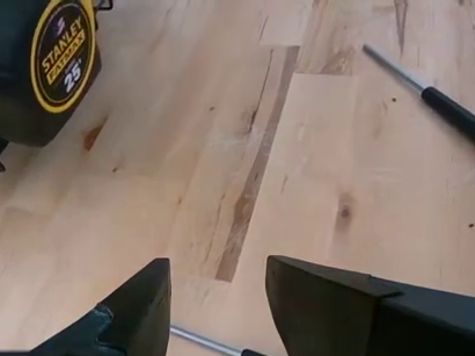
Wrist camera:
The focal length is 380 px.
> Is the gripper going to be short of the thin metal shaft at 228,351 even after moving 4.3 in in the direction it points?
no
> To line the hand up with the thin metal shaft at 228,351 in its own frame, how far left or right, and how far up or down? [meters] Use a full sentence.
In gripper coordinates, pointing the fingers straight at the thin metal shaft at 228,351 calls for a shift of 0.010 m right and 0.072 m down.
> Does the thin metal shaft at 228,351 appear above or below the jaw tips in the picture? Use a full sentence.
The thin metal shaft at 228,351 appears below the jaw tips in the picture.
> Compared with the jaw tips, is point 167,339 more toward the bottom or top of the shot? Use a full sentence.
Point 167,339 is closer to the bottom edge than the jaw tips.
